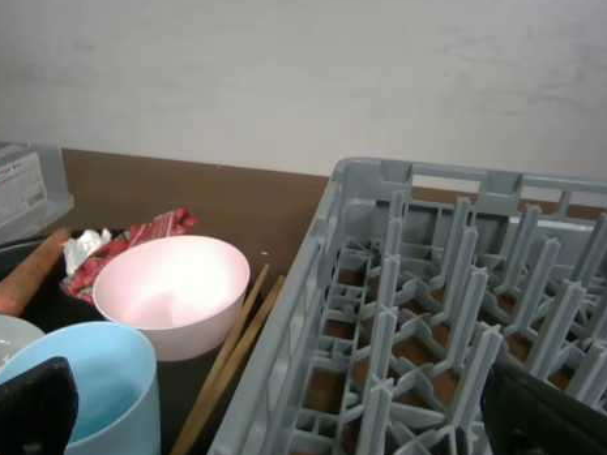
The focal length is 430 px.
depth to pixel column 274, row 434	212mm.
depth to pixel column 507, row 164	580mm.
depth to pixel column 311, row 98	593mm.
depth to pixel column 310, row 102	596mm.
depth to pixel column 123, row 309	339mm.
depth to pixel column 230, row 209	544mm.
